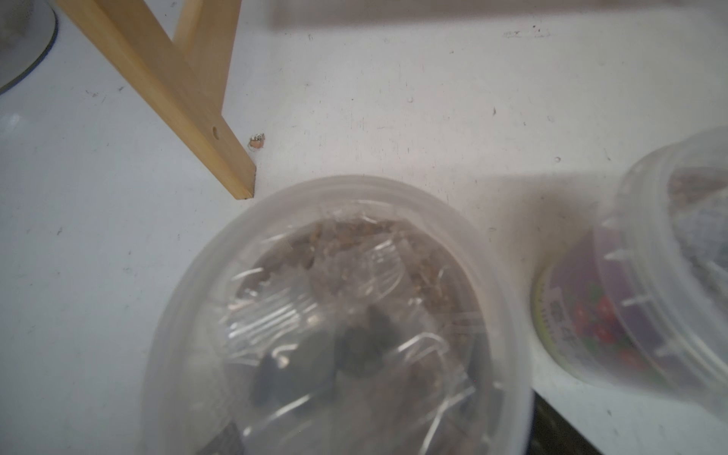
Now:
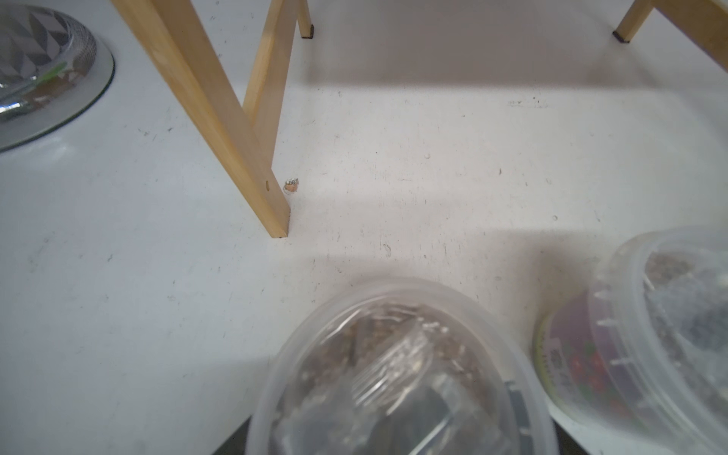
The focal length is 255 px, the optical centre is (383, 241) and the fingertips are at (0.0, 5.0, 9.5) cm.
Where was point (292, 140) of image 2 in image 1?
[256, 92]
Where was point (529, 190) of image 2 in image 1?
[528, 130]
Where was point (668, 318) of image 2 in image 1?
[698, 245]
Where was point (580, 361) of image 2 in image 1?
[584, 309]
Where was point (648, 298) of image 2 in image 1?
[673, 223]
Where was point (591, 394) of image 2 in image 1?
[597, 346]
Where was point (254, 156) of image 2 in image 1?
[190, 94]
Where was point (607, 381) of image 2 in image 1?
[617, 327]
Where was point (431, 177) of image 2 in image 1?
[415, 123]
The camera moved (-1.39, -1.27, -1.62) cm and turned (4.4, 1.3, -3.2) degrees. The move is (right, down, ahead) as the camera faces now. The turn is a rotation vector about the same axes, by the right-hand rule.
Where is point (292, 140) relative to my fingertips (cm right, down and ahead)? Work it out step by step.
Match in image 1: (256, 92)
Lens distortion: small
Corrected for the turn = (256, 92) rotated by (-4.4, -1.3, 3.2) degrees = (262, 109)
Parallax in y = 109 − 140 = -31 px
Pixels from centre = 109 − 241 = -132 px
Depth = (focal length × move down − pixels from centre × move ahead) ÷ parallax = (255 × (-1.27) − (-132) × (-1.62)) ÷ (-31) = (-323.85 − 213.84) ÷ (-31) = -537.69 ÷ (-31) = 17.3 cm
Right of the camera ≈ -6.3 cm
Down from the camera ≈ -6.5 cm
Offset = (right, down, depth) − fingertips = (-6.3, -6.5, 17.3) − (0.0, 5.0, 9.5) = (-6.3, -11.5, 7.8) cm
Would closing now pinch that exact spot? no
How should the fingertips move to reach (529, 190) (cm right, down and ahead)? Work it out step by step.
Match in image 1: (528, 130)
Lens distortion: small, but non-square pixels can throw off triangulation
Estimated depth ≈ 17.5 cm
Right of the camera ≈ 10.0 cm
Down from the camera ≈ -3.3 cm
Offset = (right, down, depth) − fingertips = (10.0, -3.3, 17.5) − (0.0, 5.0, 9.5) = (10.0, -8.3, 8.0) cm
Would closing now pinch that exact spot? no
